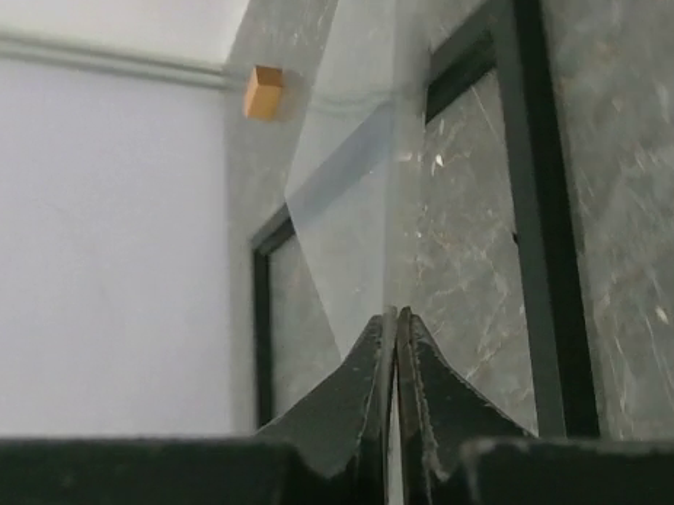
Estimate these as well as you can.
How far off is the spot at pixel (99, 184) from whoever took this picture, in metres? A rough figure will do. Around 0.85 metres
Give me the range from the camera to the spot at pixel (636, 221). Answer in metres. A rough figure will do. Around 0.20 metres
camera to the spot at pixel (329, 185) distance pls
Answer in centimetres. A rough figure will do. Around 47 centimetres
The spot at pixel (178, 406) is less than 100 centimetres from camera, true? Yes
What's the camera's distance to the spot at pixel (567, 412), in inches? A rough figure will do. Around 8 inches
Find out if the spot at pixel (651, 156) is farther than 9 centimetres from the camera Yes
